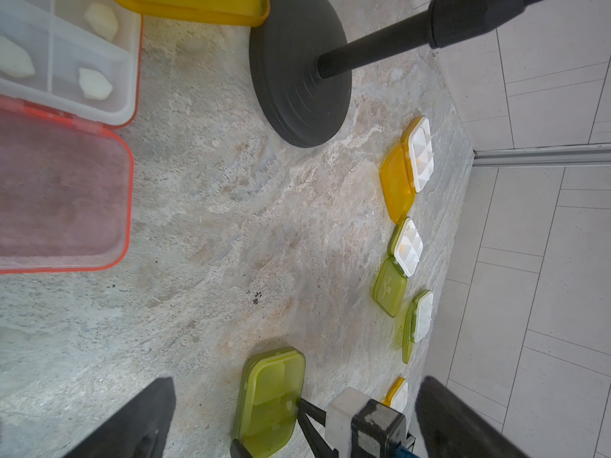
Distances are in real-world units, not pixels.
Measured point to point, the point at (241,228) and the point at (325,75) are 5 inches apart.
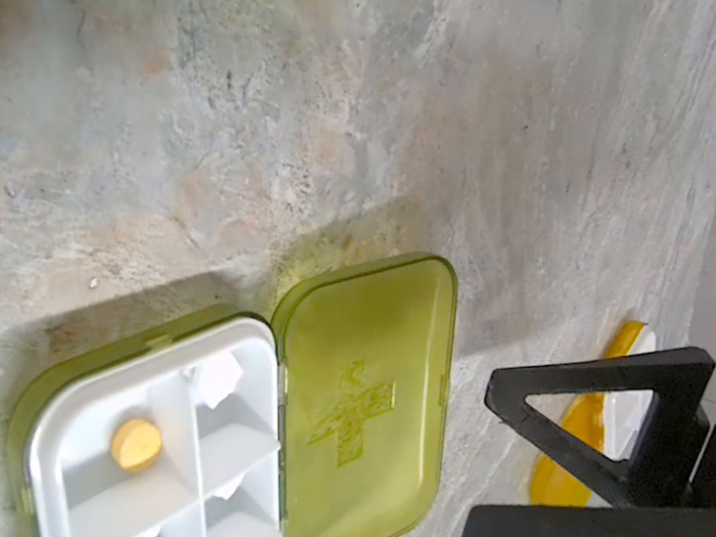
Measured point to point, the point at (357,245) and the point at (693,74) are 12 inches apart.
